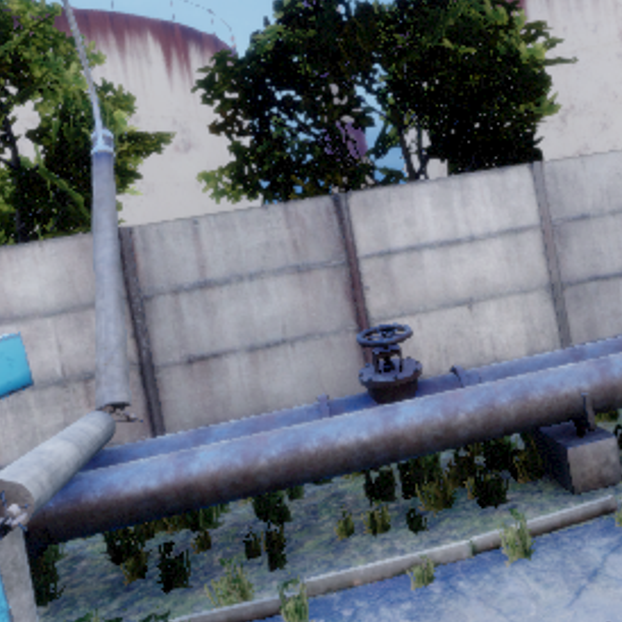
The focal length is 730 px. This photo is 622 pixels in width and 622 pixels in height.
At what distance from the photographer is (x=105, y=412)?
28.8 feet

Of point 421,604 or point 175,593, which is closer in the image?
point 421,604

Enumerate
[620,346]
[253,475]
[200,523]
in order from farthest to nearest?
[200,523], [620,346], [253,475]

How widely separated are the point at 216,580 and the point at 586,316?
622 centimetres

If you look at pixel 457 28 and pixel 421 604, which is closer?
pixel 421 604

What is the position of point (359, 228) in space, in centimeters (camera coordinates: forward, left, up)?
(1016, -74, 119)

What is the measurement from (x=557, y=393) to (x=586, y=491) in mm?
1081

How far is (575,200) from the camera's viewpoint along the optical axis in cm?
1026

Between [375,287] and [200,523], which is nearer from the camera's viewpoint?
[200,523]

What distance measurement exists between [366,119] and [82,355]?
22.8ft

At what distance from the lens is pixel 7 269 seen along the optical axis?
33.2 feet

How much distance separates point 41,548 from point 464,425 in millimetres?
4142

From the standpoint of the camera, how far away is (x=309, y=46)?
15.8 metres

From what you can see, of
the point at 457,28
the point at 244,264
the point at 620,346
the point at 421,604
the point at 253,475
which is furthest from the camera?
the point at 457,28

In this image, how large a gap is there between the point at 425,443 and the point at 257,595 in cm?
205

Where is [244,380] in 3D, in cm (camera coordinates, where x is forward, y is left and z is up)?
(1031, 82, -89)

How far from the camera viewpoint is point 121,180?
1520cm

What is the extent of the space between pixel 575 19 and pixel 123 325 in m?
77.4

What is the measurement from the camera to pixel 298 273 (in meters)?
10.2

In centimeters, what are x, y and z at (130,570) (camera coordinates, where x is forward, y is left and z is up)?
(813, 173, -259)

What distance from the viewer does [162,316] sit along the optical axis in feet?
33.5

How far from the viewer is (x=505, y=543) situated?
21.4 feet

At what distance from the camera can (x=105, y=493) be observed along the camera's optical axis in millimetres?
7310
